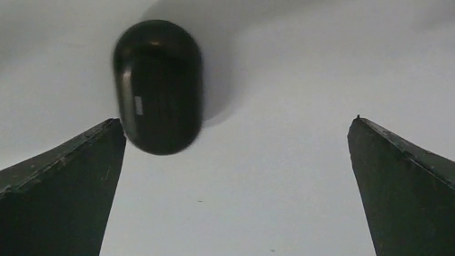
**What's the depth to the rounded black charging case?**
About 16.4cm.

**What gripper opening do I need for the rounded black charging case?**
Something like 3.8cm.

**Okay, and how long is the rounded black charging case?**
close to 6.4cm

